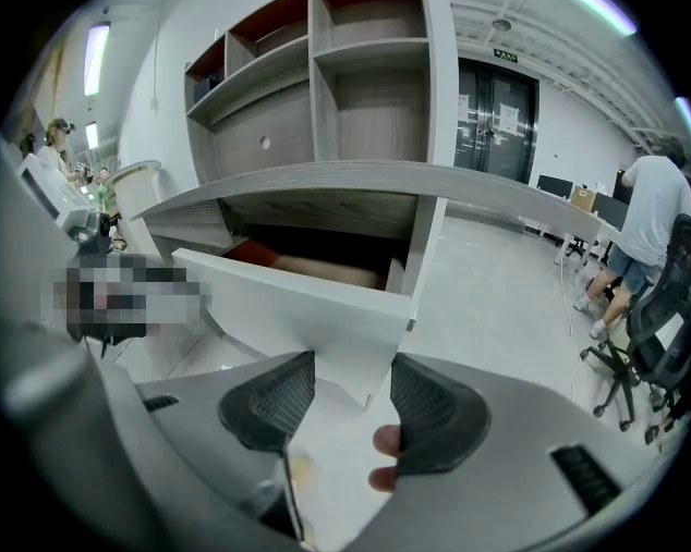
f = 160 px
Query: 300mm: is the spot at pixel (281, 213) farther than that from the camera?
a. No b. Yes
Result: a
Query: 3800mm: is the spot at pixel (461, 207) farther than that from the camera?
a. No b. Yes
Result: a
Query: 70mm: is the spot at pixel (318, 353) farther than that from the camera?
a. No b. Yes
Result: b
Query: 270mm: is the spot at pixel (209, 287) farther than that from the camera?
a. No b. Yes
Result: a
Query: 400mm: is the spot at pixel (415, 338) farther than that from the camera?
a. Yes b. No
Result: a
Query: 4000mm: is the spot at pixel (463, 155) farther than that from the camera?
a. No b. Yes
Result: a
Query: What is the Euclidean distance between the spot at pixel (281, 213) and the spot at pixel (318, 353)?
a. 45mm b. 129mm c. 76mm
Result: b
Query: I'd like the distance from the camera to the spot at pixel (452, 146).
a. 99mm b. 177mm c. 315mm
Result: c
